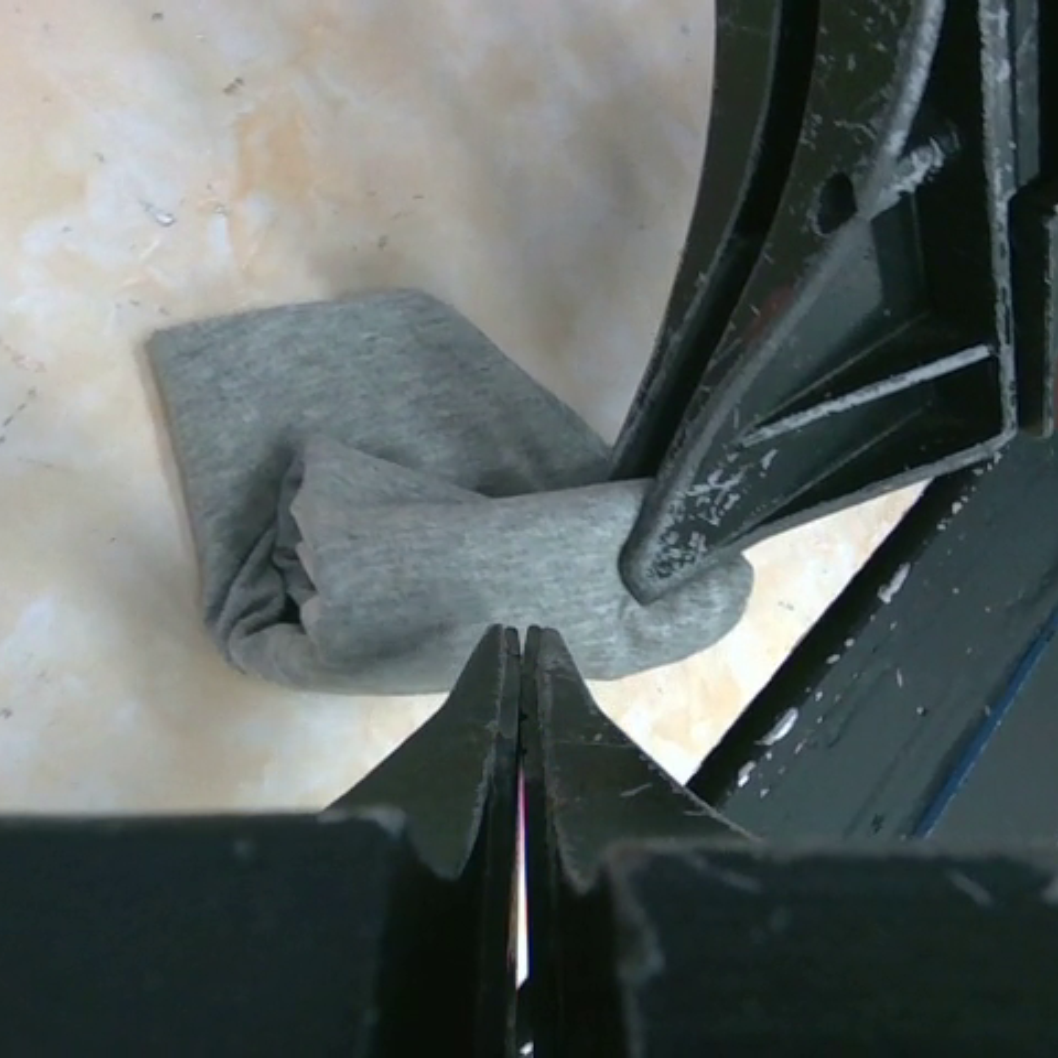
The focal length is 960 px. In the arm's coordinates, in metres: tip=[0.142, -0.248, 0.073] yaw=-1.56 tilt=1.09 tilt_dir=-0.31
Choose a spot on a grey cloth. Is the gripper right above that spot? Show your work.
Grey cloth: pixel (413, 519)
Going straight down, the gripper lands at: (374, 653)
Offset right in the image ≈ -0.009 m (measured parallel to the ground, though from here the point appears right of the landing spot)
Offset up in the image ≈ 0.024 m
Image right, in the arm's axes = (cos(yaw), sin(yaw)) = (cos(-1.56), sin(-1.56)) = (0.011, -1.000)
Image up, in the arm's axes = (-sin(yaw), cos(yaw)) = (1.000, 0.011)
Move = offset right × image right + offset up × image up = -0.009 × (0.011, -1.000) + 0.024 × (1.000, 0.011) = (0.024, 0.009) m
Goal = tip + move = (0.142, -0.248) + (0.024, 0.009) = (0.166, -0.239) m
Length of the move = √(0.024² + 0.009²) = 0.026 m
Lined up (within 0.02 m)? 0.026 ≥ 0.02, so no
